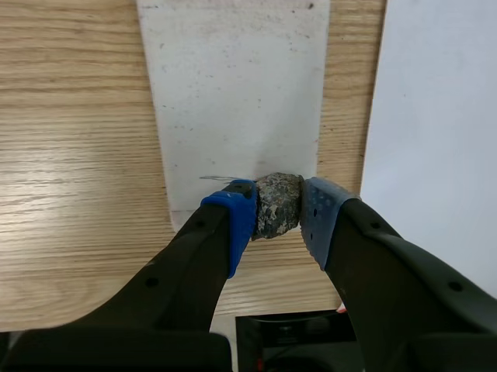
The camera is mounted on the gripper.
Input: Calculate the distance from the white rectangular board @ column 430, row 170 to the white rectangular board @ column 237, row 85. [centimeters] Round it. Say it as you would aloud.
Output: ten centimetres
